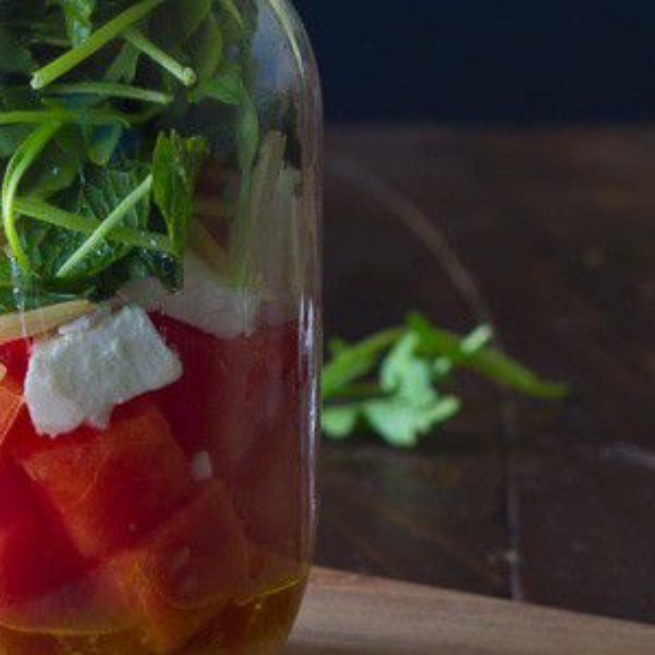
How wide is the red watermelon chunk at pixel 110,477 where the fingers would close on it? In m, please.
Around 0.023m

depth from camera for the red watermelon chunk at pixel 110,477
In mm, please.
Around 548mm

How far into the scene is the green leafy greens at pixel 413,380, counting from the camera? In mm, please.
Around 820mm

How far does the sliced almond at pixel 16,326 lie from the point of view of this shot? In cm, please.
Around 54.4cm

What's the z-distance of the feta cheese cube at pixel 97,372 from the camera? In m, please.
Around 0.542m

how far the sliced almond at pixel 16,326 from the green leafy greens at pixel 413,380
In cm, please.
Around 29.1cm

